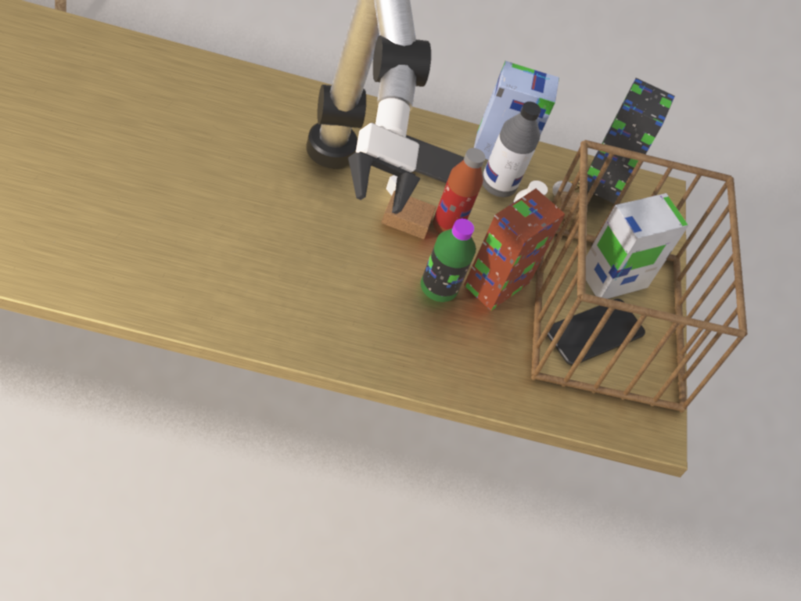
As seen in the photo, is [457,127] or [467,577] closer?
[457,127]

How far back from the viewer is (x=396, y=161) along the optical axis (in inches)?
60.61

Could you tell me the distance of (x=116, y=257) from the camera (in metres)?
1.722

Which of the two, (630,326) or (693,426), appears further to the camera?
(693,426)

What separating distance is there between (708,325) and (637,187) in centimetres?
50.1

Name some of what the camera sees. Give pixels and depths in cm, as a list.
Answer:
- box (630, 135): 190.0 cm
- phone (587, 327): 183.3 cm

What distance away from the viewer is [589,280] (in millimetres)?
1891

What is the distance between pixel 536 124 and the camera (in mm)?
1863

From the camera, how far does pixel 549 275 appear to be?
70.74 inches

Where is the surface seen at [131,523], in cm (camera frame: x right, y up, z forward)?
(-54.1, -45.0, 235.1)

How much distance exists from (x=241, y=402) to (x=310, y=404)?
15.5 centimetres

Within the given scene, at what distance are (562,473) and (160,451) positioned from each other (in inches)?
35.24

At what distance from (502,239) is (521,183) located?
0.308m

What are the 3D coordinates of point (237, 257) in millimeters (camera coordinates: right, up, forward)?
(-247, 65, 1772)

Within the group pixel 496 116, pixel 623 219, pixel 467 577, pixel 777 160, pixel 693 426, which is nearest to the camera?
pixel 623 219

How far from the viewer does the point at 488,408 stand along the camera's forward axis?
1713mm

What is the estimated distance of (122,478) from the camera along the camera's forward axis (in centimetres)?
240.3

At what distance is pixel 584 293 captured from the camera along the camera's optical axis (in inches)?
62.83
